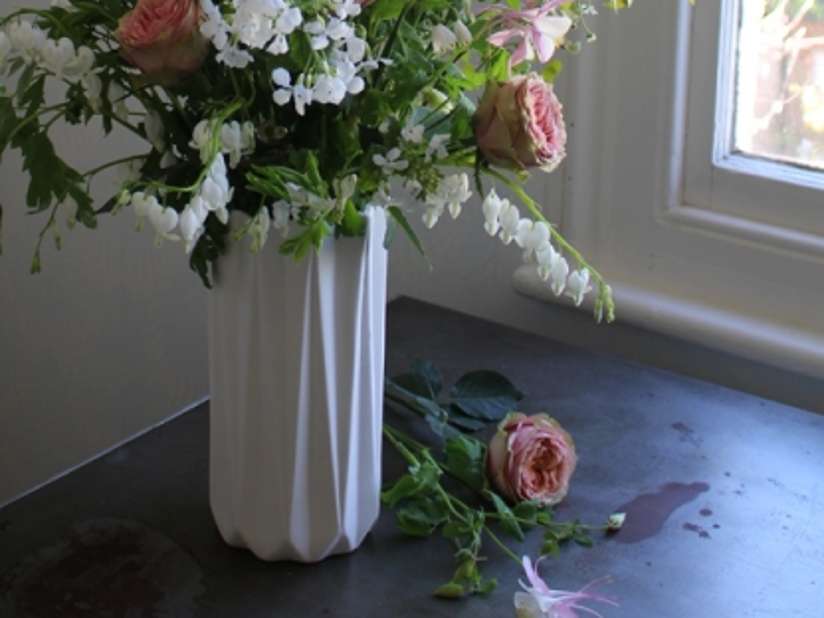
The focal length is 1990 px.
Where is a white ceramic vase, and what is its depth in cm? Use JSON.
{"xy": [298, 395], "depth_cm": 131.5}
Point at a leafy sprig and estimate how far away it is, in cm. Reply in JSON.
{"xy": [466, 470], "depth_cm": 145.9}
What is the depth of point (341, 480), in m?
1.343
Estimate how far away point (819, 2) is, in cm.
175.2
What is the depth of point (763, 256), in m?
1.738
